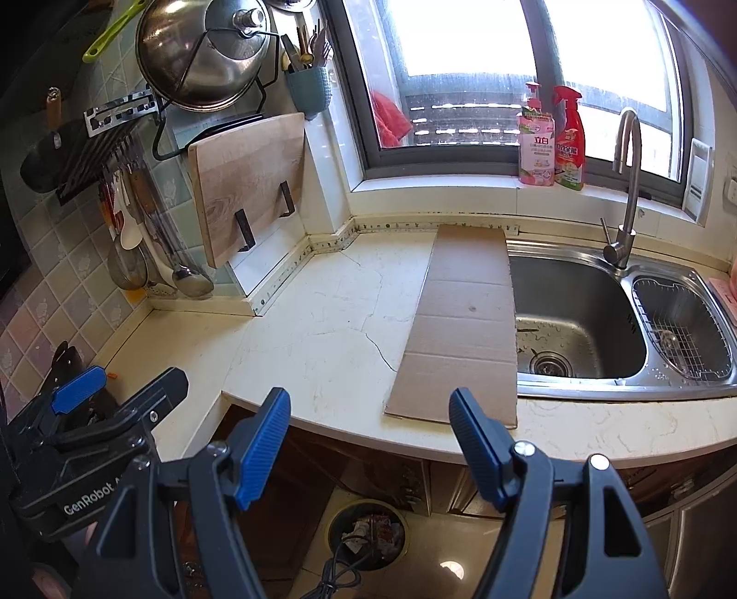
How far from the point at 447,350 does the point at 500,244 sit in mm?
332

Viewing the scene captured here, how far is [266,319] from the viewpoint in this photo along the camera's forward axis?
552 millimetres

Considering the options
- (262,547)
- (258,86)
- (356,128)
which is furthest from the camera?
(356,128)

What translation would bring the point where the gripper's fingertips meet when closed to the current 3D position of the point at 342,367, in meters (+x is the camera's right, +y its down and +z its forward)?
(-0.042, 0.039, 0.289)

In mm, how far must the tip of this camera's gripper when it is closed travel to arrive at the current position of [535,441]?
262

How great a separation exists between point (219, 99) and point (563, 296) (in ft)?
2.82

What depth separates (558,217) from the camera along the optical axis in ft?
1.82

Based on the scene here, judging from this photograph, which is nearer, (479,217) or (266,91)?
(266,91)

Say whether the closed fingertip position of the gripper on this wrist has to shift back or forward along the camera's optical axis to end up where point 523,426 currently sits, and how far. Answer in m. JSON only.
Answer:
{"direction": "forward", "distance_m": 0.155}

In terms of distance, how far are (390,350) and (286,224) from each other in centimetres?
42.7

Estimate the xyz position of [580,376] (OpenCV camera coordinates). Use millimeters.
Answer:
(485, 137, 505)

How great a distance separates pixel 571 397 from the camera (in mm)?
290

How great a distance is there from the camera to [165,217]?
45.1 centimetres

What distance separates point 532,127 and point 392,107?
1.316 feet

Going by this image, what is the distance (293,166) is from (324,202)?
0.417 ft

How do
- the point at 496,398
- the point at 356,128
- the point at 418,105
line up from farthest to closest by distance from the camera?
the point at 356,128 > the point at 418,105 > the point at 496,398

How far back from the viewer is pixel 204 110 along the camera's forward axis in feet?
1.08

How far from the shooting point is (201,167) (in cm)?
30.9

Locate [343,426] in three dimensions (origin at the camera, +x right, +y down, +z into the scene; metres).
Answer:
(-0.033, 0.141, 0.343)

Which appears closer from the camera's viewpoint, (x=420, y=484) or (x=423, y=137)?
(x=420, y=484)

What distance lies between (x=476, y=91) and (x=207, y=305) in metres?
0.90

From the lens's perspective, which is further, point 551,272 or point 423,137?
point 423,137

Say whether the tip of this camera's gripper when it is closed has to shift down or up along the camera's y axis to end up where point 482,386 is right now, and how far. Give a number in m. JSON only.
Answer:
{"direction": "down", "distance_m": 0.053}

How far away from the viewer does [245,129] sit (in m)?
0.35

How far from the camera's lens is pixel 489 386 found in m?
0.33

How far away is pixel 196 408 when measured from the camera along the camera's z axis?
405 mm

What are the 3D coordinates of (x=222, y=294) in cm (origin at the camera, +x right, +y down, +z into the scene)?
(-32.9, -5.1, 57.3)
